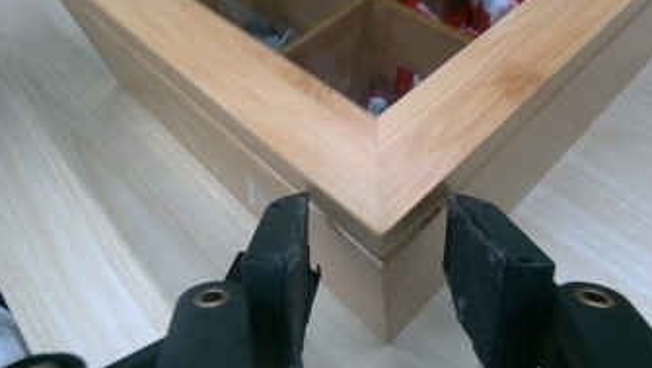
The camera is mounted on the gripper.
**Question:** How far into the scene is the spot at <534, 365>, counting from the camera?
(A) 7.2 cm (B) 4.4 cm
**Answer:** (A) 7.2 cm

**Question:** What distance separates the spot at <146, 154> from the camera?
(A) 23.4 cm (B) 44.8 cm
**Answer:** (A) 23.4 cm

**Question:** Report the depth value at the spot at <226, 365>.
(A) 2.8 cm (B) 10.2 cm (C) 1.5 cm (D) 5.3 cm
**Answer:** (D) 5.3 cm

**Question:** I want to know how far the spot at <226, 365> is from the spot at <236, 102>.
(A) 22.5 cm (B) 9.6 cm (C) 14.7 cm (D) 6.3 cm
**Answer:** (D) 6.3 cm

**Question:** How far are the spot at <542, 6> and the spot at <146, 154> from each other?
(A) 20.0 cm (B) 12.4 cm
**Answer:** (A) 20.0 cm

